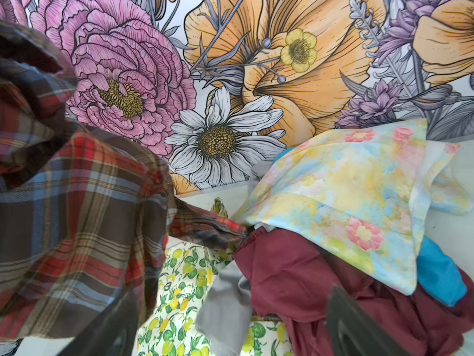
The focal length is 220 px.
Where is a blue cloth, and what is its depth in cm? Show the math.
Pixel: (440, 271)
Edges: (423, 287), (451, 259)
Apparent span = √((451 - 423)² + (287 - 259)²) = 40 px
Actual span ≈ 4.5 cm
Distance = focal length · actual span / apparent span = 220 · 4.5 / 40 = 24.8 cm
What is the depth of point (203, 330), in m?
0.35
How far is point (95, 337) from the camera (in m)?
0.07
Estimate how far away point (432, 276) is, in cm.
26.9
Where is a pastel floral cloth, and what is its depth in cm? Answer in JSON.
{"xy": [350, 196], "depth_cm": 31.0}
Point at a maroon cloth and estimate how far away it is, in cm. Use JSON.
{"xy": [299, 271], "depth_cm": 29.3}
